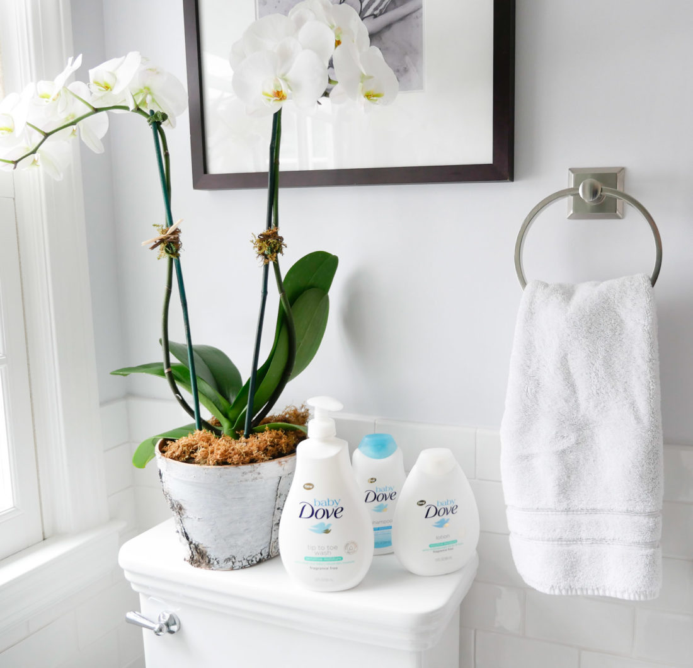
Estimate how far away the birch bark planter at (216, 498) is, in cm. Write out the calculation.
Edges: (156, 461), (295, 461)
Real size: about 19.2 cm
Size in pixels = 295 - 156 = 139 px
Focal length: about 640 px
Distance from the camera = focal length * real size / size in pixels = 640 * 19.2 / 139 = 88.4 cm
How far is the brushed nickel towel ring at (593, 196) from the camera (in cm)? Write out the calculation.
Edges: (514, 247), (662, 247)
Real size: about 19.8 cm
Size in pixels = 662 - 514 = 148 px
Distance from the camera = focal length * real size / size in pixels = 640 * 19.8 / 148 = 85.6 cm
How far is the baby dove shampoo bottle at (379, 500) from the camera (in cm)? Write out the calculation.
Edges: (363, 437), (392, 552)
Real size: about 16.8 cm
Size in pixels = sqrt((392 - 363)^2 + (552 - 437)^2) = 119 px
Distance from the camera = focal length * real size / size in pixels = 640 * 16.8 / 119 = 90.4 cm
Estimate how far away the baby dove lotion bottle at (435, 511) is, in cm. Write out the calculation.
Edges: (435, 448), (435, 575)
Real size: about 16.9 cm
Size in pixels = 575 - 448 = 127 px
Distance from the camera = focal length * real size / size in pixels = 640 * 16.9 / 127 = 85.2 cm
